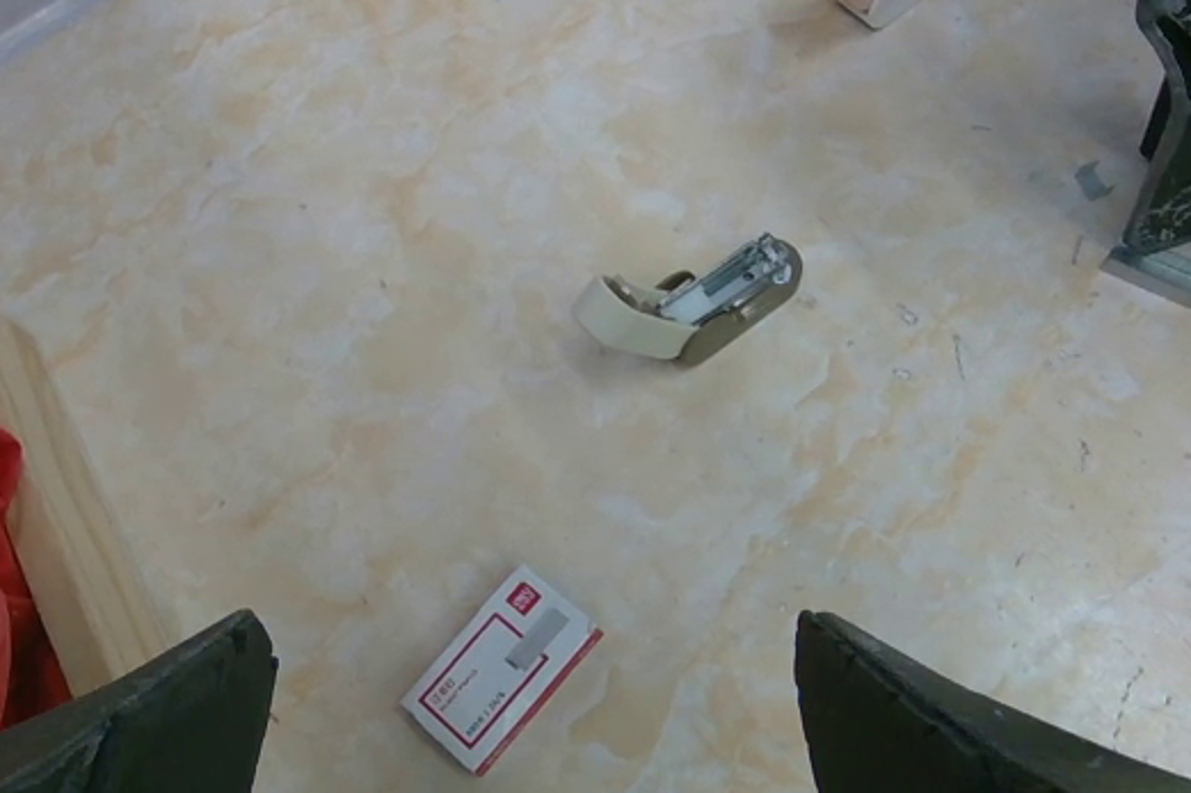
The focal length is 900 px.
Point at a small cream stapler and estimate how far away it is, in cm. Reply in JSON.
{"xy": [682, 321], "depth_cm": 33.4}
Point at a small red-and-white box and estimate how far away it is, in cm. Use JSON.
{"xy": [529, 636], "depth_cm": 32.2}
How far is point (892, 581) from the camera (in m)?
0.32
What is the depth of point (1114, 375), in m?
0.33
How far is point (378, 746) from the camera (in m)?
0.33
